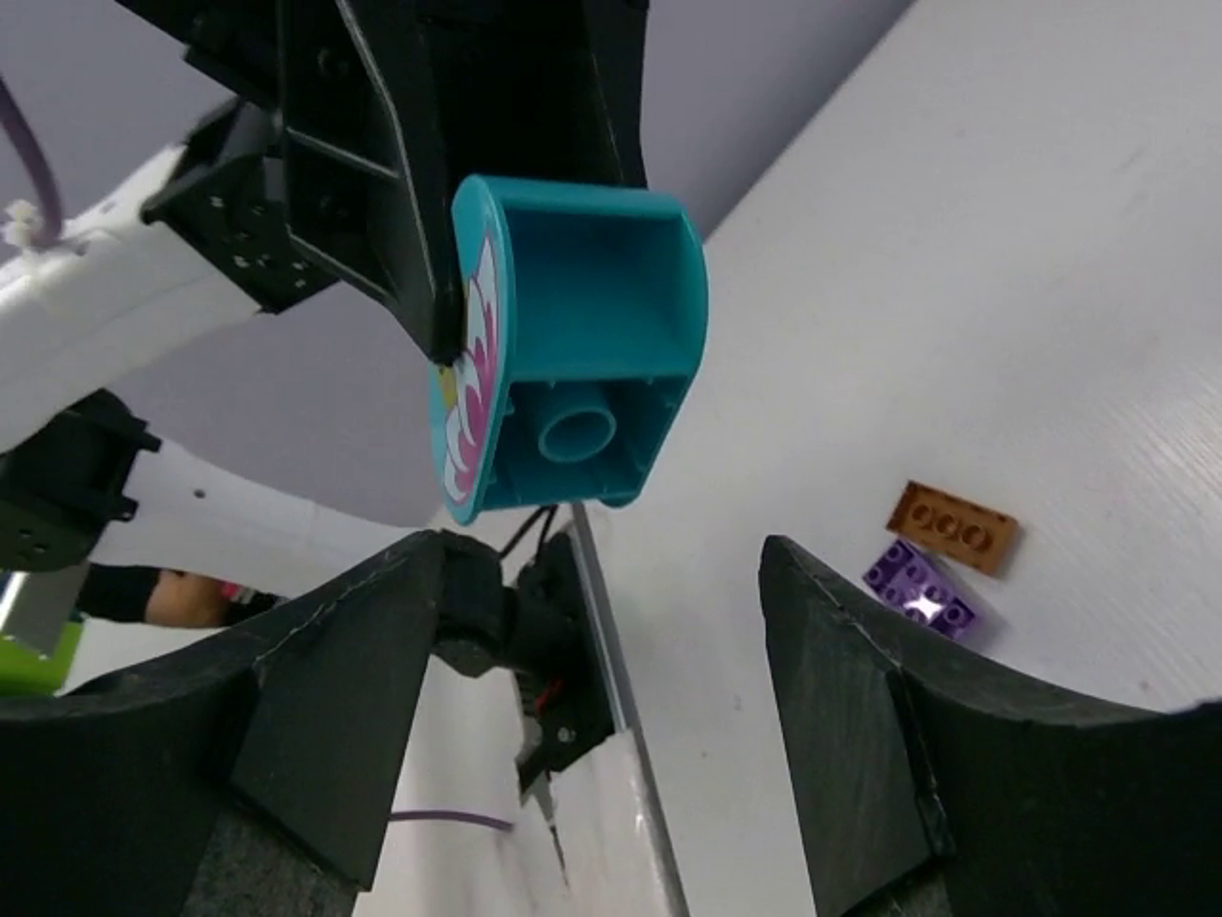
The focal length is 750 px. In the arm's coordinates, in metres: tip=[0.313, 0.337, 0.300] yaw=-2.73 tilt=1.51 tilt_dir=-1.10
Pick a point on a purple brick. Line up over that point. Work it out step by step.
Purple brick: at (902, 577)
Spot straight below the gripper: (599, 547)
Error right in the image ≈ -0.062 m (measured in the arm's xy plane; from this camera angle, the point appears right of the landing spot)
Error up in the image ≈ 0.101 m (measured in the arm's xy plane; from this camera angle, the point appears below the landing spot)
Image right, in the arm's axes = (cos(yaw), sin(yaw)) = (cos(-2.73), sin(-2.73)) = (-0.916, -0.400)
Image up, in the arm's axes = (-sin(yaw), cos(yaw)) = (0.400, -0.916)
Move = error right * image right + error up * image up = -0.062 * (-0.916, -0.400) + 0.101 * (0.400, -0.916) = (0.097, -0.068) m
Target = tip + move = (0.313, 0.337) + (0.097, -0.068) = (0.410, 0.269) m
Length of the move = sqrt(0.097^2 + (-0.068)^2) = 0.118 m
Lined up to begin with (within 0.02 m)? 0.118 >= 0.02, so no
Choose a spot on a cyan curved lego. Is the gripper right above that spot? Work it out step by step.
Cyan curved lego: at (558, 402)
Spot straight below the gripper: (599, 547)
Error right in the image ≈ 0.028 m (measured in the arm's xy plane; from this camera angle, the point appears left of the landing spot)
Error up in the image ≈ 0.003 m
Image right, in the arm's axes = (cos(yaw), sin(yaw)) = (cos(-2.73), sin(-2.73)) = (-0.916, -0.400)
Image up, in the arm's axes = (-sin(yaw), cos(yaw)) = (0.400, -0.916)
Move = error right * image right + error up * image up = 0.028 * (-0.916, -0.400) + 0.003 * (0.400, -0.916) = (-0.024, -0.014) m
Target = tip + move = (0.313, 0.337) + (-0.024, -0.014) = (0.289, 0.323) m
Length of the move = sqrt((-0.024)^2 + (-0.014)^2) = 0.028 m
Lined up (within 0.02 m)? 0.028 >= 0.02, so no
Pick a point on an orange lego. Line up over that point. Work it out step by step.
Orange lego: at (951, 526)
Spot straight below the gripper: (599, 547)
Error right in the image ≈ -0.034 m (measured in the arm's xy plane; from this camera angle, the point appears right of the landing spot)
Error up in the image ≈ 0.125 m
Image right, in the arm's axes = (cos(yaw), sin(yaw)) = (cos(-2.73), sin(-2.73)) = (-0.916, -0.400)
Image up, in the arm's axes = (-sin(yaw), cos(yaw)) = (0.400, -0.916)
Move = error right * image right + error up * image up = -0.034 * (-0.916, -0.400) + 0.125 * (0.400, -0.916) = (0.081, -0.101) m
Target = tip + move = (0.313, 0.337) + (0.081, -0.101) = (0.394, 0.236) m
Length of the move = sqrt(0.081^2 + (-0.101)^2) = 0.129 m
Lined up to begin with (within 0.02 m)? 0.129 >= 0.02, so no
